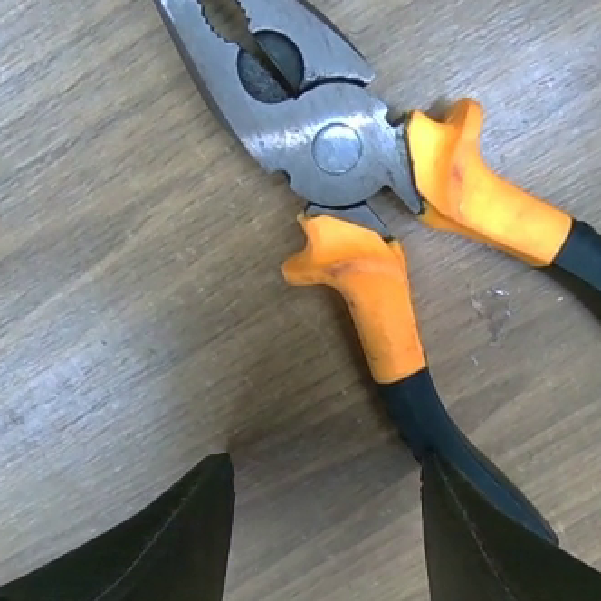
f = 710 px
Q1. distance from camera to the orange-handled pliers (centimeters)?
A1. I'd estimate 12.2cm.

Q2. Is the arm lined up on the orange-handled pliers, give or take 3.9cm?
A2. no

